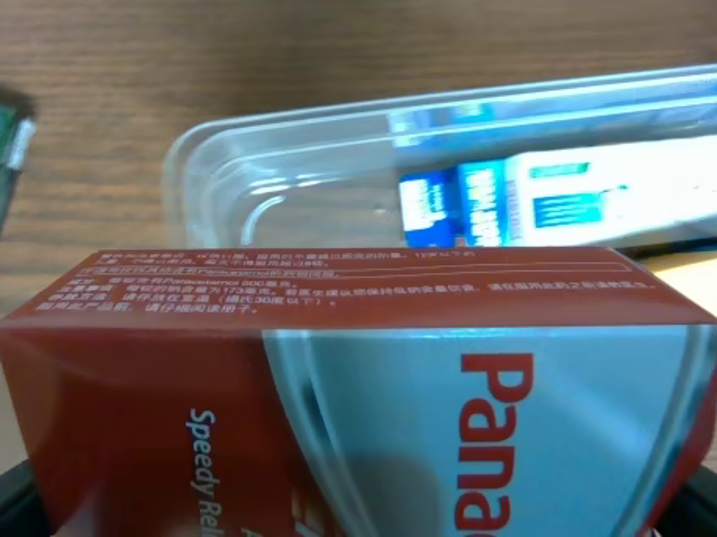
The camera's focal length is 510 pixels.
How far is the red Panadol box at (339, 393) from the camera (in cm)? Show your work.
Actual size: about 8.3 cm
Opposite edges: (12, 395), (716, 391)
Apparent size = sqrt((716 - 12)^2 + (395 - 391)^2) = 704 px
Distance from the camera = focal length * actual size / apparent size = 510 * 8.3 / 704 = 6.0 cm
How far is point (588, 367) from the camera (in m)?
0.057
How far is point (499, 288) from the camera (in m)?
0.067
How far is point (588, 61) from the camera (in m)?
0.298
